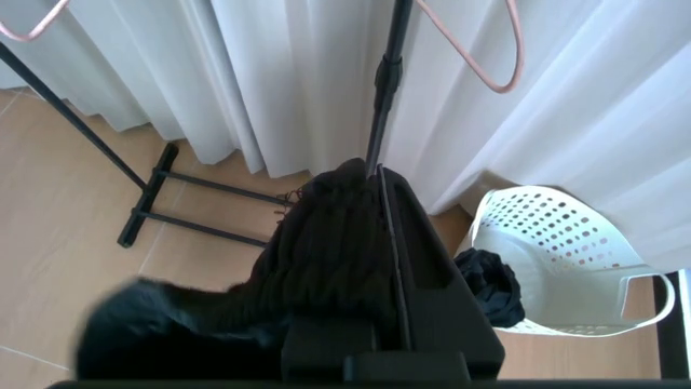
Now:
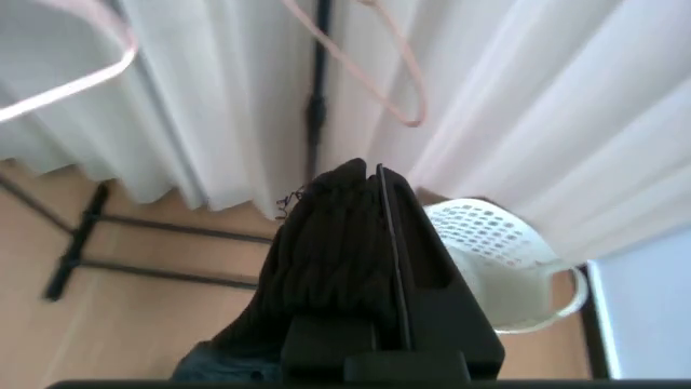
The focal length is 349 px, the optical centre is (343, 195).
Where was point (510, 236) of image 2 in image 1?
[585, 232]
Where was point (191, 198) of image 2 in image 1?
[251, 162]
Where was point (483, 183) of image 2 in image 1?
[559, 171]
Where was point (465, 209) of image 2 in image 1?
[536, 197]
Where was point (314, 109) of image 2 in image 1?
[388, 71]
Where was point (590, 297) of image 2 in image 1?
[676, 310]
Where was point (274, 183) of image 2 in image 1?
[332, 153]
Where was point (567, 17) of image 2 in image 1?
out of view
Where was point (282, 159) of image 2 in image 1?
[343, 129]
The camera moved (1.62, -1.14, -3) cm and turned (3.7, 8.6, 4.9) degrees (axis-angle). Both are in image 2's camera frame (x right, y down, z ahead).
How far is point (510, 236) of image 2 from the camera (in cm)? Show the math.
In image 1: (585, 232)
Lens distortion: small
With the camera's turn undone = (585, 232) rotated by (-3.7, -8.6, -4.9) degrees = (519, 234)
Disparity in x = 519 − 510 = 9 px, too small to triangulate
Estimated depth ≈ 109.0 cm
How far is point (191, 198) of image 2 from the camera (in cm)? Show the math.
In image 1: (251, 162)
Lens distortion: small
With the camera's turn undone = (251, 162) rotated by (-3.7, -8.6, -4.9) degrees = (191, 194)
Disparity in y = 194 − 198 = -4 px, too small to triangulate
Estimated depth ≈ 116.1 cm
